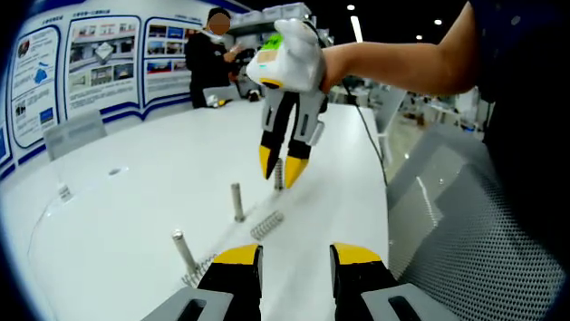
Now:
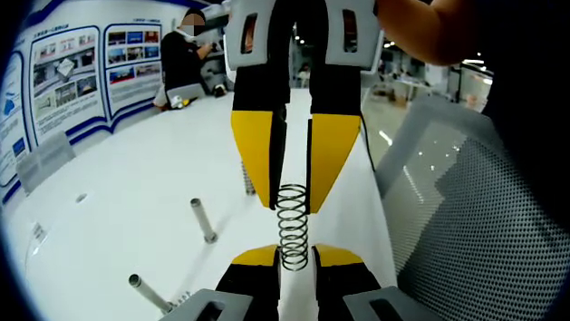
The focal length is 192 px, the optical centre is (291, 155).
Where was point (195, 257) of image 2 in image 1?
[224, 232]
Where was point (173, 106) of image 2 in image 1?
[209, 104]
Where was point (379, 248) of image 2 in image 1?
[378, 246]
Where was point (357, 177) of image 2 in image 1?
[372, 188]
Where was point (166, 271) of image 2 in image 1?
[196, 239]
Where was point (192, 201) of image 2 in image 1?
[232, 185]
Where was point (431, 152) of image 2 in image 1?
[436, 173]
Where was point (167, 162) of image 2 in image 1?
[203, 154]
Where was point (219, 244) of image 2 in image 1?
[246, 224]
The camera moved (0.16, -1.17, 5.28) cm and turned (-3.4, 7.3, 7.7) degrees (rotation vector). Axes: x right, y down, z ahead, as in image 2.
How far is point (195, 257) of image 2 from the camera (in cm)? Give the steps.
Match in image 1: (224, 232)
Lens distortion: too large to triangulate
Depth by eye ~ 17.1 cm
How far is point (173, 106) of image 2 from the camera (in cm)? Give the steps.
Match in image 1: (209, 104)
Lens distortion: too large to triangulate
Depth by eye ~ 105.5 cm
